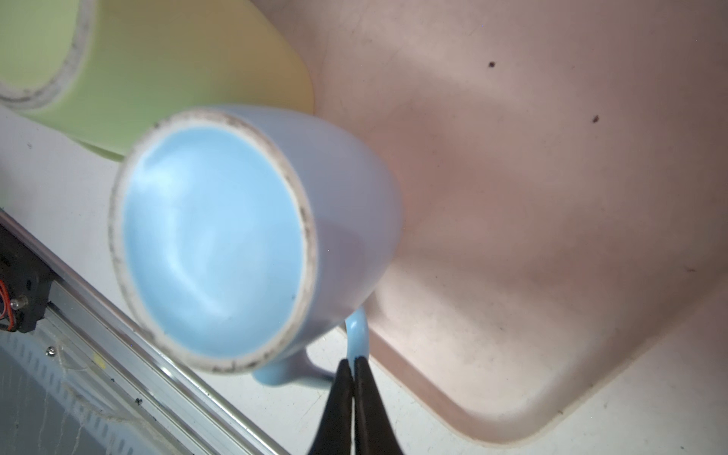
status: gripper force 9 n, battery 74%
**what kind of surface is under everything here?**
a plain, pale flat surface

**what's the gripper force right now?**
9 n

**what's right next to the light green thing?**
a blue mug is right next to it.

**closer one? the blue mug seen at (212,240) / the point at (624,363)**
Closer: the blue mug seen at (212,240)

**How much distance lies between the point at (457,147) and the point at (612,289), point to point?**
Roughly 9.9 cm.

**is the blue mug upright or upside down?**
it's upside down, with its base facing the camera.

